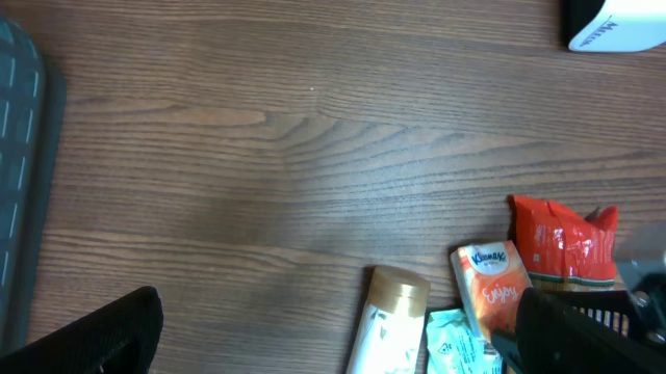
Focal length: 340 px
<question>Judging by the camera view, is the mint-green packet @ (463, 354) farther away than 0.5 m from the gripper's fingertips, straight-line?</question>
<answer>No.</answer>
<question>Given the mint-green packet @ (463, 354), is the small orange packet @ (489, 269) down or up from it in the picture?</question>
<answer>Up.</answer>
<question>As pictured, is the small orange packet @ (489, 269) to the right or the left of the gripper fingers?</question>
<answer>Right.</answer>
